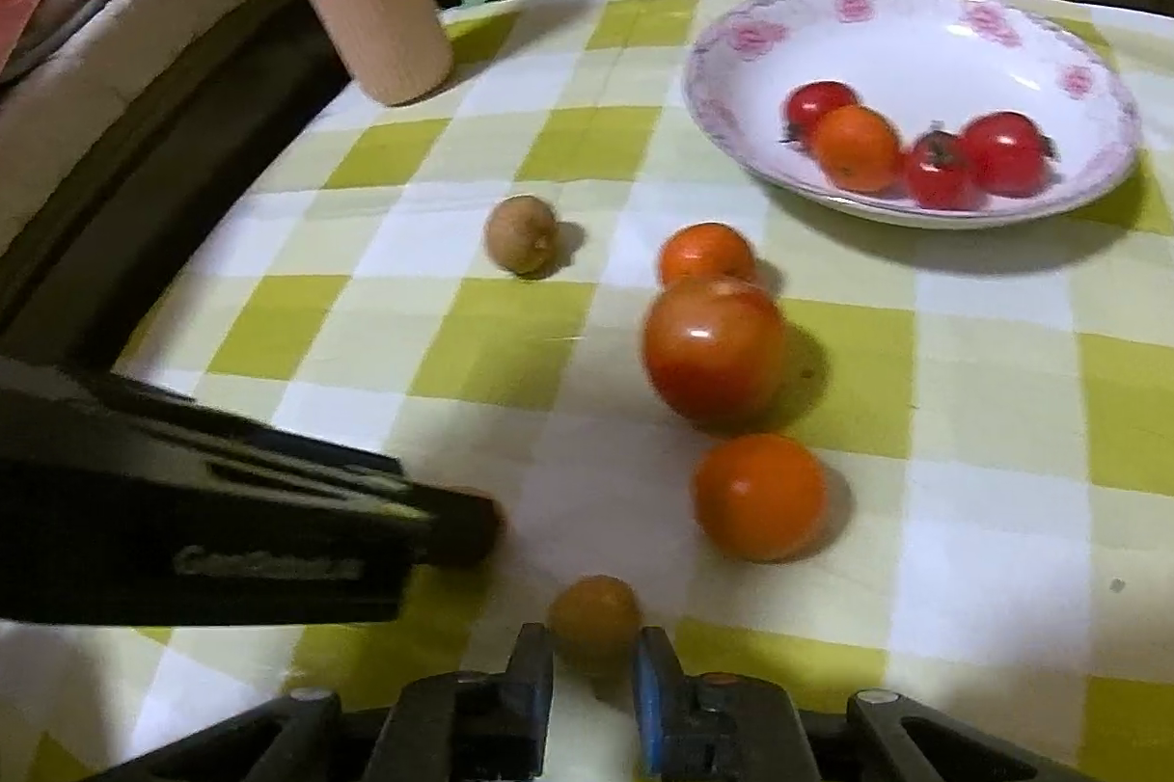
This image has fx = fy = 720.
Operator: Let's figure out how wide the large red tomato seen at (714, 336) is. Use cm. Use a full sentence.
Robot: A grasp on the large red tomato seen at (714, 336) requires a jaw opening of about 3.9 centimeters.
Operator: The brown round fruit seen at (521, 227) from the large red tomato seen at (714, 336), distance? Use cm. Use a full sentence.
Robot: The large red tomato seen at (714, 336) lies at a distance from the brown round fruit seen at (521, 227) of about 9.9 centimeters.
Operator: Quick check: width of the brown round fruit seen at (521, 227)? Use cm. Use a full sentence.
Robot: For the brown round fruit seen at (521, 227), the width is 2.8 centimeters.
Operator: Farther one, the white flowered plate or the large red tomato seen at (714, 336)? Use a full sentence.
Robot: For the white flowered plate versus the large red tomato seen at (714, 336), the deeper object is the white flowered plate.
